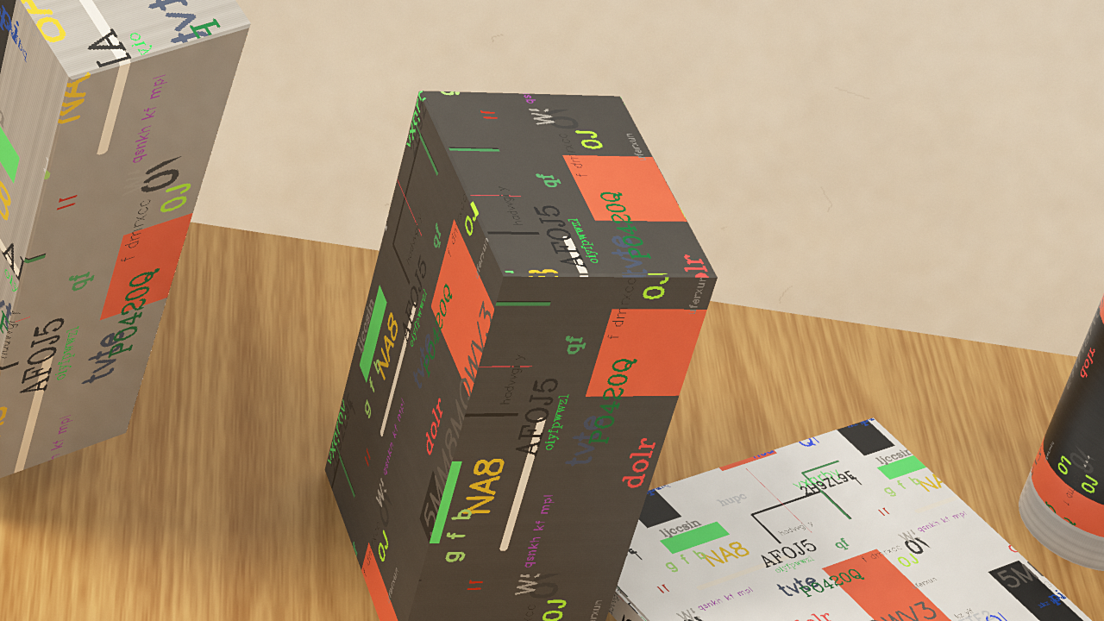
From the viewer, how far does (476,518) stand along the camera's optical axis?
1000mm

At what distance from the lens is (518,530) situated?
100.9 centimetres

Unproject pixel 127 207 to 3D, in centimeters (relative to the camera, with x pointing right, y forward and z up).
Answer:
(-12.4, 94.1, 3.0)

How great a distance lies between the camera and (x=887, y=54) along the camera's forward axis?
5.263 feet

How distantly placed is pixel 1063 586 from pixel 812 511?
9.6cm

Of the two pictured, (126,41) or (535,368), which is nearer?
(126,41)

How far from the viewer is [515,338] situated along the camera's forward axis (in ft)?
3.140

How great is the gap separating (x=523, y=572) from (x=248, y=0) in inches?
23.80

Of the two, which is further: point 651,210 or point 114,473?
point 114,473

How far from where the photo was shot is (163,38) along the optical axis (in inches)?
34.90

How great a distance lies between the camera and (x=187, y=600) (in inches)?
40.66

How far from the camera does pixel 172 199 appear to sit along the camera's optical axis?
0.951 m

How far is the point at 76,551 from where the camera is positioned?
3.409 feet

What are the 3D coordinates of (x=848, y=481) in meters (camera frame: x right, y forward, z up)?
(0.105, 1.147, -0.061)

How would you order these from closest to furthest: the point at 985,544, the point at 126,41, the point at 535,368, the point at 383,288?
1. the point at 126,41
2. the point at 535,368
3. the point at 383,288
4. the point at 985,544

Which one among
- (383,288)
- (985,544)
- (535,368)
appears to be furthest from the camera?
(985,544)

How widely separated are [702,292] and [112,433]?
0.211 m

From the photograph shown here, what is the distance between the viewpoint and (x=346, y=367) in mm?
1149

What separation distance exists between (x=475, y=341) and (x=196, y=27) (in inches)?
5.33

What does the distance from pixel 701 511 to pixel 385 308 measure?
0.146 m

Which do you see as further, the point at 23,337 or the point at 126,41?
the point at 23,337

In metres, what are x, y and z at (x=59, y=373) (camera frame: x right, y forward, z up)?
(-0.153, 0.999, -0.020)

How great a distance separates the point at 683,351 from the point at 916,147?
2.233 feet
